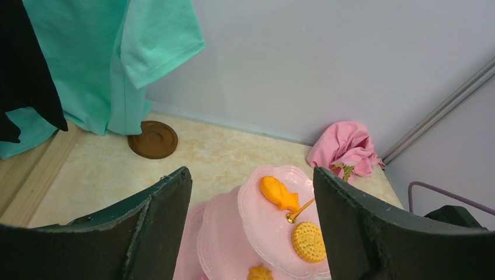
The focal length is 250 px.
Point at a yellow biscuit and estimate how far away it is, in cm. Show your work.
Position in the image: (308, 243)
Edges: (303, 222), (312, 261)
Size in the image = √((312 - 303)² + (261 - 222)²) = 40 px
True size ≈ 4.5 cm
Depth = focal length × true size / size in the image = 250 × 4.5 / 40 = 28.1 cm
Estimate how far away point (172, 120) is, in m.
0.652
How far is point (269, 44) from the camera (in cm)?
59.2
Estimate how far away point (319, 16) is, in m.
0.560
